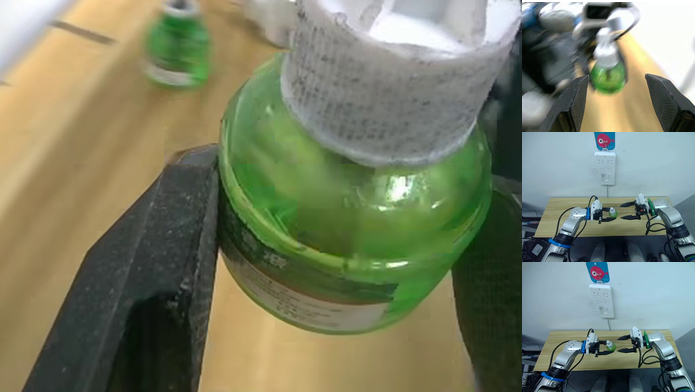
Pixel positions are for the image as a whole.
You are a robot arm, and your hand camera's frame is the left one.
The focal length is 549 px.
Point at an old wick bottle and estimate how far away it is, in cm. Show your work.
Location: (179, 42)
Edge pixels: (149, 27), (205, 27)
Apparent span = 205 − 149 = 56 px
True span ≈ 3.6 cm
Distance = focal length × true span / apparent span = 549 × 3.6 / 56 = 35.3 cm
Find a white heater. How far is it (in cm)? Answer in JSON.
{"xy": [270, 2], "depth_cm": 41.6}
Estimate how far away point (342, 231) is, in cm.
6.7
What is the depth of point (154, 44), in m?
0.35
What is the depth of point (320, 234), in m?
0.07
